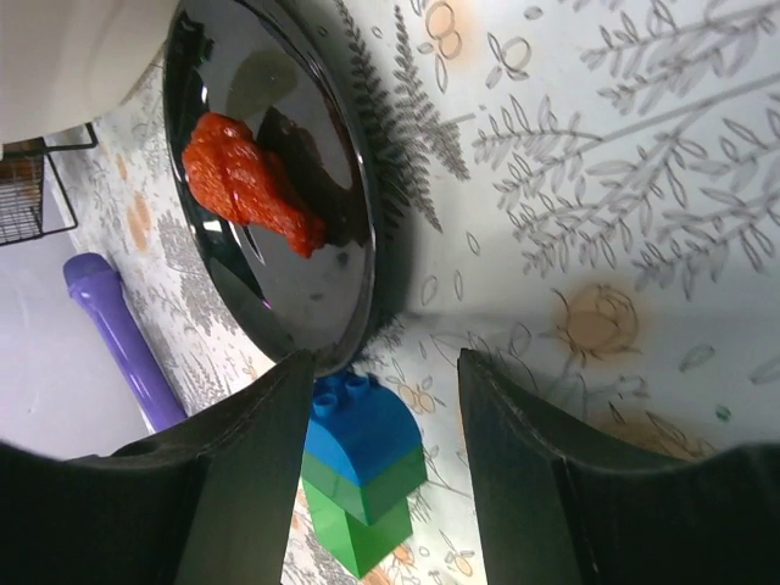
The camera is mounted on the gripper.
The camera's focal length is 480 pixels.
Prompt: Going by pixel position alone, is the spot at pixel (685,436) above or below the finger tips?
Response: below

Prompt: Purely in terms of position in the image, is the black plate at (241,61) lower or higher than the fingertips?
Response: higher

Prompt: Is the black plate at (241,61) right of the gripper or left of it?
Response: left

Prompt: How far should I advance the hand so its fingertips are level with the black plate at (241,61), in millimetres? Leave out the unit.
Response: 99

